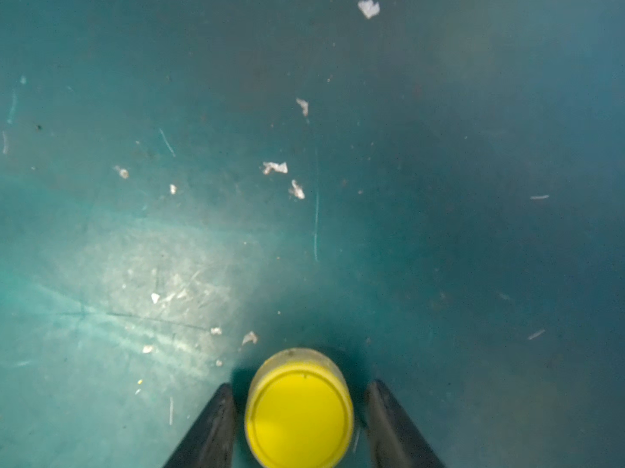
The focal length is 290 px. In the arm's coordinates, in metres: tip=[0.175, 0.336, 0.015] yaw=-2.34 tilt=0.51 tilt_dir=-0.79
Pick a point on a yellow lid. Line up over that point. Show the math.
Yellow lid: at (299, 425)
Going straight down, the gripper lands at: (296, 404)
Offset right in the picture ≈ 0.001 m
Offset up in the picture ≈ -0.001 m
Picture right, in the arm's axes = (cos(yaw), sin(yaw)) = (cos(-2.34), sin(-2.34)) = (-0.696, -0.718)
Picture up, in the arm's axes = (-sin(yaw), cos(yaw)) = (0.718, -0.696)
Move = offset right × picture right + offset up × picture up = 0.001 × (-0.696, -0.718) + (-0.001) × (0.718, -0.696) = (-0.001, 0.000) m
Goal = tip + move = (0.175, 0.336) + (-0.001, 0.000) = (0.174, 0.336) m
Length of the move = √((-0.001)² + 0.000²) = 0.001 m
Lined up before the move (within 0.02 m)? 0.001 < 0.02, so yes
